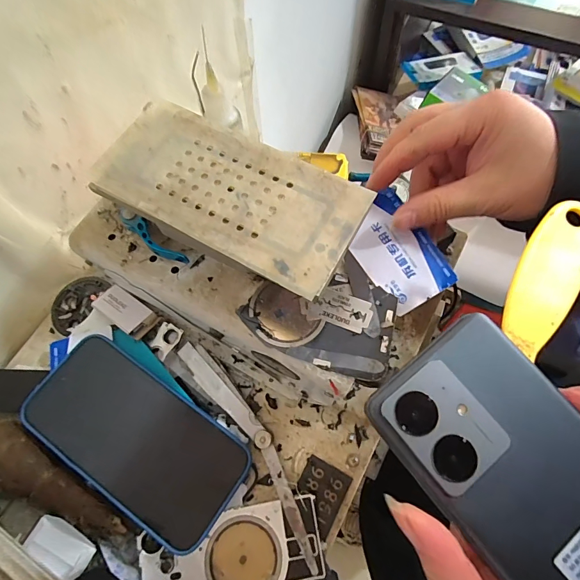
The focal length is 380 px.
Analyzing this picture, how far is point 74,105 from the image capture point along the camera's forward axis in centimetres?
34.6

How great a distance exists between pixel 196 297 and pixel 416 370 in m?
0.156

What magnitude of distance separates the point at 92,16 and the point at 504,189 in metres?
0.363

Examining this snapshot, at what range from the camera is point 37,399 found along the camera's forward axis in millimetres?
281

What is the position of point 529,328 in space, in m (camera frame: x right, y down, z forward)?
(0.115, 0.019, 0.181)

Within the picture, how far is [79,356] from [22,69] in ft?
0.763

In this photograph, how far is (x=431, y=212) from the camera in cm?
24.6

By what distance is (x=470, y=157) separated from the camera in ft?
0.792

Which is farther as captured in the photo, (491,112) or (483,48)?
(483,48)

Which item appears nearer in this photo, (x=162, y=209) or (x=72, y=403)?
(x=162, y=209)

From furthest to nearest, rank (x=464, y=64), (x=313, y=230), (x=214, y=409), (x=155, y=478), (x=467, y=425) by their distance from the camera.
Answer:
(x=464, y=64), (x=214, y=409), (x=155, y=478), (x=313, y=230), (x=467, y=425)

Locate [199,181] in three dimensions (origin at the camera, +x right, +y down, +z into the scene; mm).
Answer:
(-57, -68, 236)

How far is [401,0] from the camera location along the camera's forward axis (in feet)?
2.519

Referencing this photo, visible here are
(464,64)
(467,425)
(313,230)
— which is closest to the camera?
(467,425)

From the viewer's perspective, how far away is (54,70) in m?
0.318

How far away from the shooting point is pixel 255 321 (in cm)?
25.4

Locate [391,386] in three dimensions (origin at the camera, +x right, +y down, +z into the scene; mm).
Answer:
(47, 45, 175)

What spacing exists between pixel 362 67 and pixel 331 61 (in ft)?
0.269

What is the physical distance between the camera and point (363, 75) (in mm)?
998

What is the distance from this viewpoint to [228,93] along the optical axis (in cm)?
53.8

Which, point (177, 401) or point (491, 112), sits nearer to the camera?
point (491, 112)

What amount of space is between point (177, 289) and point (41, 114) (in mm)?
212

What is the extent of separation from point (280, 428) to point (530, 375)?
0.620 ft
